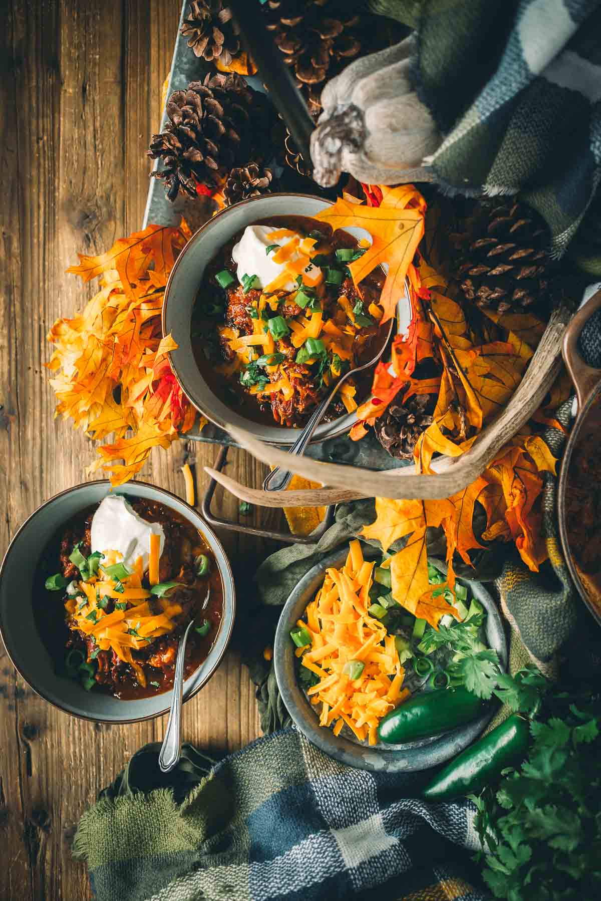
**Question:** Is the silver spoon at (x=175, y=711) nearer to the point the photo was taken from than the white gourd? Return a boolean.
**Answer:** false

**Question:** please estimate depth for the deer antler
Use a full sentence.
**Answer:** The range from the camera to the deer antler is 51.1 cm.

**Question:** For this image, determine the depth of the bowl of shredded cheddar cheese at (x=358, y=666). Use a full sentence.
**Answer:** The depth of the bowl of shredded cheddar cheese at (x=358, y=666) is 63.9 cm.

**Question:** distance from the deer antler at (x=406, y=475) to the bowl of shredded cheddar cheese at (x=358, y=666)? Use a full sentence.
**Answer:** A string stretched from the deer antler at (x=406, y=475) to the bowl of shredded cheddar cheese at (x=358, y=666) would measure 19.5 cm.

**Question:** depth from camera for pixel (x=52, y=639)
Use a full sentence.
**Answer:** Measured from the camera, pixel (x=52, y=639) is 69.1 cm away.

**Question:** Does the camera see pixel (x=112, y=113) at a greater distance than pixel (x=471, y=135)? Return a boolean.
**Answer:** true

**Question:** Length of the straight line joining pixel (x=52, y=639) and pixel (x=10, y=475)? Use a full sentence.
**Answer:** The straight-line distance between pixel (x=52, y=639) and pixel (x=10, y=475) is 14.5 cm.

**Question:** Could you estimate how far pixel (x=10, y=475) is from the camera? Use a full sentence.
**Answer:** The estimated depth of pixel (x=10, y=475) from the camera is 73.4 cm.

